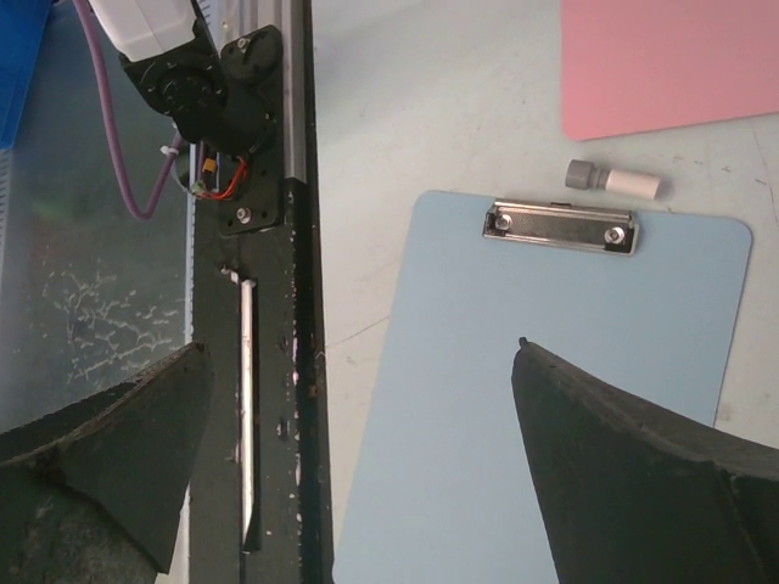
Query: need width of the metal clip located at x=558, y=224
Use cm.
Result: Probably around 2.9 cm.
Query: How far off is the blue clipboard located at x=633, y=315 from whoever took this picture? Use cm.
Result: I'd say 32.6 cm.
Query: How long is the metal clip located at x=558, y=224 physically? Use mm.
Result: Around 98 mm, longest side.
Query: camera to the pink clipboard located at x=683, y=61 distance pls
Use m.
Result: Roughly 0.333 m.
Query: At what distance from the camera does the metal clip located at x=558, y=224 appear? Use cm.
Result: About 35.1 cm from the camera.
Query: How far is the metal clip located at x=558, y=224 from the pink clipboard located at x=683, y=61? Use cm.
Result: Around 12.8 cm.
